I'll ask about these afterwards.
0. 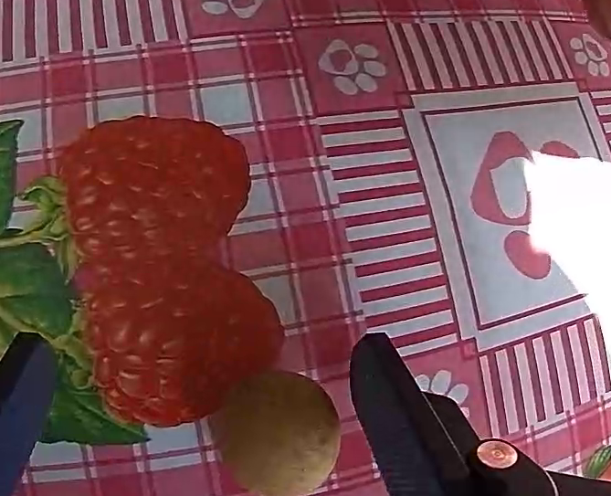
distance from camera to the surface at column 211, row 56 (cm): 14
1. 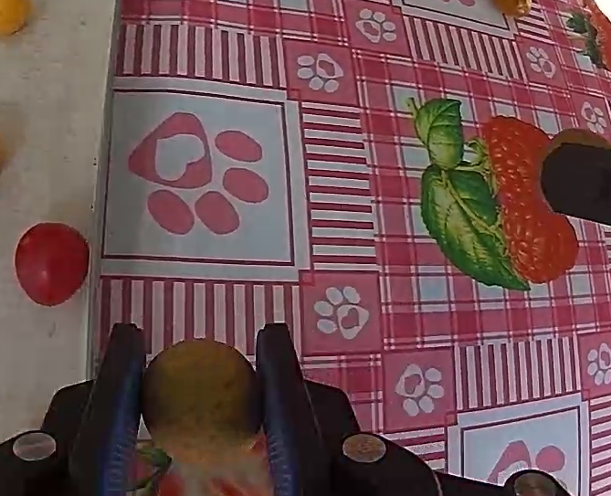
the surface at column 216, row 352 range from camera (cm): 11
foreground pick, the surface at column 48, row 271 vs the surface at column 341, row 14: surface at column 48, row 271
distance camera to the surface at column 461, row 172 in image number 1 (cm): 22
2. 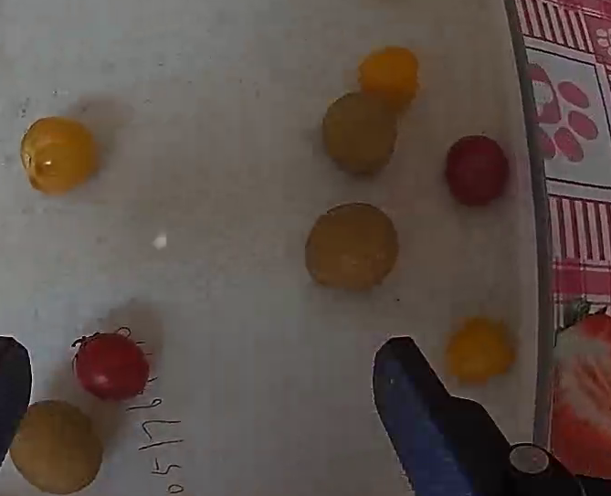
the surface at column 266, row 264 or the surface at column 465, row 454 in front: surface at column 465, row 454
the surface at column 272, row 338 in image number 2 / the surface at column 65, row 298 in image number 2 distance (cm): 7
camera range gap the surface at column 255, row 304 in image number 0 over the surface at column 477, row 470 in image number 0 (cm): 5
